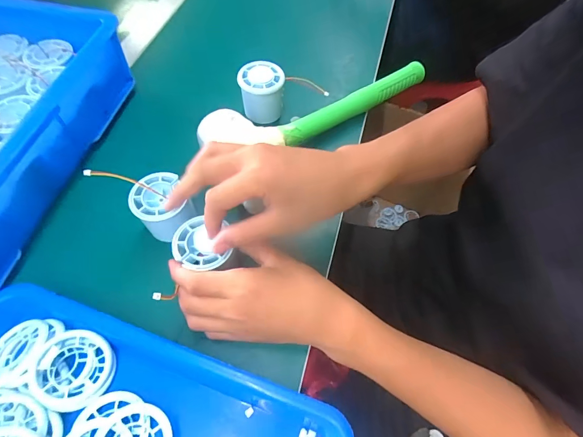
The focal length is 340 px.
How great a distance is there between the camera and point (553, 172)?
10.11 inches

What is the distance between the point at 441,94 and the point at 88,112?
3.101 feet

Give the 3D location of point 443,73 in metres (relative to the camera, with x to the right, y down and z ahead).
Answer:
(0.386, -0.367, 0.859)

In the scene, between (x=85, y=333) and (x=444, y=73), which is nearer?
(x=85, y=333)

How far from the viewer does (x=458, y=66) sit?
0.846 metres

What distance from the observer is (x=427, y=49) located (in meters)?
0.817

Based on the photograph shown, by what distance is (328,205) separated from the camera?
0.927ft

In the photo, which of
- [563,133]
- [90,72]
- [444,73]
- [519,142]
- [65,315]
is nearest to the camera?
[563,133]

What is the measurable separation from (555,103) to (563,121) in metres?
0.015

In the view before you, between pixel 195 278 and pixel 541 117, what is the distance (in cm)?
30.3

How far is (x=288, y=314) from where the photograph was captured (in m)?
0.281

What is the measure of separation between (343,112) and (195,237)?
0.806ft

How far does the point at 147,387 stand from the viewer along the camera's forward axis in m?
0.299

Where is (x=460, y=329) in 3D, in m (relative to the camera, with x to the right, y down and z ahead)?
(0.181, 0.120, 0.363)

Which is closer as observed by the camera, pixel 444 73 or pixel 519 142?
pixel 519 142

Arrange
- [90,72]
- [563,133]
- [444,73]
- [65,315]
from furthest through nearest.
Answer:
[444,73]
[90,72]
[65,315]
[563,133]

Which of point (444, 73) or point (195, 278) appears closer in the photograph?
point (195, 278)

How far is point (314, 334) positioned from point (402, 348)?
7.5 centimetres

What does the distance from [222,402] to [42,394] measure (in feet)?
0.459

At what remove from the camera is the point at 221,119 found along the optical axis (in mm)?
386

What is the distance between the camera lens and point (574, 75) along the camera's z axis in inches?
9.02

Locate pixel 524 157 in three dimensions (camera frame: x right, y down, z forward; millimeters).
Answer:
(195, -51, 282)

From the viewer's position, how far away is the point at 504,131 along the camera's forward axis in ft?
0.985
